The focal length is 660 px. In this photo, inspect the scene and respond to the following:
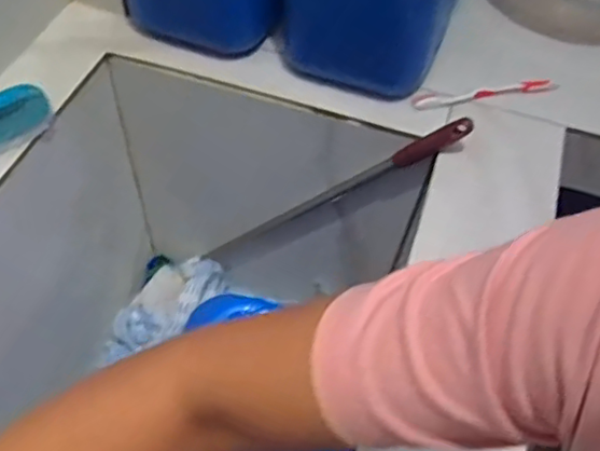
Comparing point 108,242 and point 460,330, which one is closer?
point 460,330

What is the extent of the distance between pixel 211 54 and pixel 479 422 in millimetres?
635

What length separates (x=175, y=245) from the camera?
1.024 metres

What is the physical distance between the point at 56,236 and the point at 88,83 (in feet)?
0.763

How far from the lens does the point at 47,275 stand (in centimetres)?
93.7

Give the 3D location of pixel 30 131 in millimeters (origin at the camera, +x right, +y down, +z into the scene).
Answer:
(-274, -96, 684)

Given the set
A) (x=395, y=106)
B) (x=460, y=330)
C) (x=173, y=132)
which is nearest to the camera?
(x=460, y=330)

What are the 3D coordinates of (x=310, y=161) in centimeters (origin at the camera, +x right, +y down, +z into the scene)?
(1.3, -7.9, 81.9)

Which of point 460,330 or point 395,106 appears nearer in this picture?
point 460,330

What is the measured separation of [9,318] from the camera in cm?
91.7

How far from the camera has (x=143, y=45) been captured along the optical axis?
0.784 metres

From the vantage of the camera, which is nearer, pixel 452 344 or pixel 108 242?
pixel 452 344

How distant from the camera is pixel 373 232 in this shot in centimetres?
90.3

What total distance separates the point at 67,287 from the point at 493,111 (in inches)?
24.82

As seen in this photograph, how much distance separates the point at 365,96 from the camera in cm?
75.9

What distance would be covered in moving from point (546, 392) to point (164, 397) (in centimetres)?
17.2

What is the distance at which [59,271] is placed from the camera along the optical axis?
0.945 m

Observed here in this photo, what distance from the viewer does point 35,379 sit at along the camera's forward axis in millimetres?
947

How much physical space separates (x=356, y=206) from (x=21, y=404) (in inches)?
21.14

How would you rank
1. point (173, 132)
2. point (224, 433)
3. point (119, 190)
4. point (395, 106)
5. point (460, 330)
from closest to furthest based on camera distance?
point (460, 330) → point (224, 433) → point (395, 106) → point (173, 132) → point (119, 190)

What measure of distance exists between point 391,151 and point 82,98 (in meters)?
0.384

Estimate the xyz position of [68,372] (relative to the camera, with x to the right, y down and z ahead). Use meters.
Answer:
(-0.337, 0.214, 0.977)

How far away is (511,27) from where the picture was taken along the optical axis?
906 millimetres
